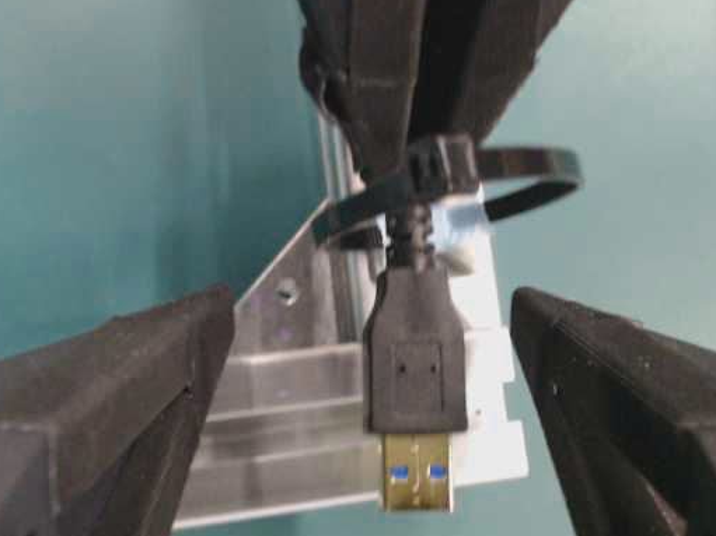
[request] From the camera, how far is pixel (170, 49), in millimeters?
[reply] about 205 millimeters
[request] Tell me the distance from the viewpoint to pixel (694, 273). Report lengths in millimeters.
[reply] about 219 millimeters
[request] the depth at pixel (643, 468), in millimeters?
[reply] about 110 millimeters
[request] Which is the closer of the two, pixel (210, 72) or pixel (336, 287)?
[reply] pixel (336, 287)
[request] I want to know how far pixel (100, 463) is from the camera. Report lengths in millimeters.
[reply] about 101 millimeters
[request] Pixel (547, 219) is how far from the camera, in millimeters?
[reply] about 215 millimeters
